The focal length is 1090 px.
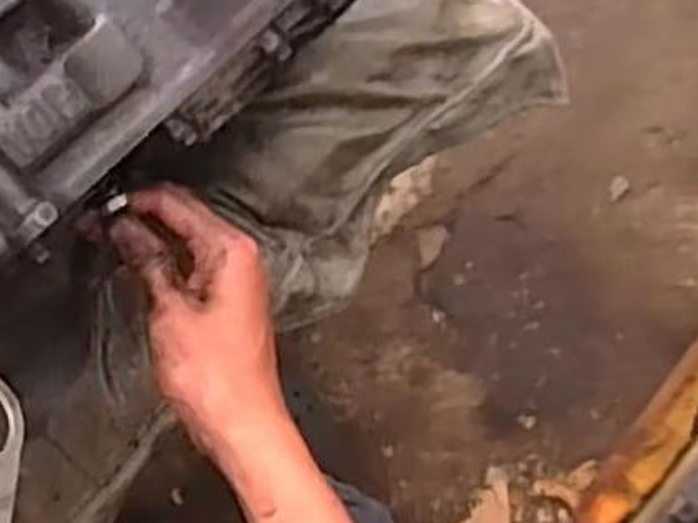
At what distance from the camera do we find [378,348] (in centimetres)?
118.2

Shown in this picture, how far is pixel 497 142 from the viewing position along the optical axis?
1.20 meters

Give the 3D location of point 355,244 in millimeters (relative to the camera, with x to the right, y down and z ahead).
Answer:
(2, -10, 656)

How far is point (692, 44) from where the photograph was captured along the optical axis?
1.22 m

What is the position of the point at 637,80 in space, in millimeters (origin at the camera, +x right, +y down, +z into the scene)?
(298, -191, 1202)

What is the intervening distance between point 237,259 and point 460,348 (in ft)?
2.42

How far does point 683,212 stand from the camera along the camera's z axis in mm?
1232

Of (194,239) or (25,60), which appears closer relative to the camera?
(25,60)

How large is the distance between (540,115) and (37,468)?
0.79m

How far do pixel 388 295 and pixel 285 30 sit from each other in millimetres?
726

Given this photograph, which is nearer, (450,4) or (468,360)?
(450,4)

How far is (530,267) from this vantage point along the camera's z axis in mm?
1199

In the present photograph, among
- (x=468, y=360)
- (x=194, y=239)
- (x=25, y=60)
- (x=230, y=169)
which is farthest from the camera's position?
(x=468, y=360)

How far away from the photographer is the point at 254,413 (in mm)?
463

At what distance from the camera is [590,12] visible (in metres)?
1.18

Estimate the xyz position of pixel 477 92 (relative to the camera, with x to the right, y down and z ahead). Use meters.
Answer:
(0.073, -0.100, 0.659)

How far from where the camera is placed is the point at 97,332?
58.2 cm

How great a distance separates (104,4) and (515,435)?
87.0cm

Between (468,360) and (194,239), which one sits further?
(468,360)

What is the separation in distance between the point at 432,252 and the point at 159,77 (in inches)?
30.48

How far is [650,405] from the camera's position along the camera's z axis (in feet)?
3.91

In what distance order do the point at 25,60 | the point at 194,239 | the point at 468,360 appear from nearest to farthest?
1. the point at 25,60
2. the point at 194,239
3. the point at 468,360

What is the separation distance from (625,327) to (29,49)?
91.1cm
